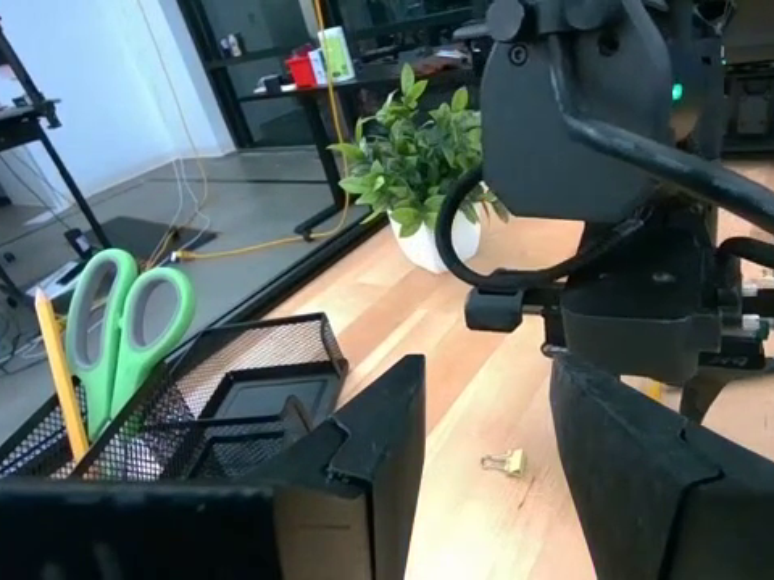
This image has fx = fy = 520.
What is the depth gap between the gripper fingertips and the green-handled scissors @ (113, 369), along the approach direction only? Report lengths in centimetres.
15.2
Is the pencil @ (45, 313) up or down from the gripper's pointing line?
down
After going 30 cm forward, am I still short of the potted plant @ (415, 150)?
yes
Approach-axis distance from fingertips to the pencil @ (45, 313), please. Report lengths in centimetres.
16.3
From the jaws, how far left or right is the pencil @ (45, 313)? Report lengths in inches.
8.7 to the left
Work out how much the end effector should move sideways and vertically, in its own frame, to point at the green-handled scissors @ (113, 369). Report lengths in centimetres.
18.3 to the left, 7.8 down
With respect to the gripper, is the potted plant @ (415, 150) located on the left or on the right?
left
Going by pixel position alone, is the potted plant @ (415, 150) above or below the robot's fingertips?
above
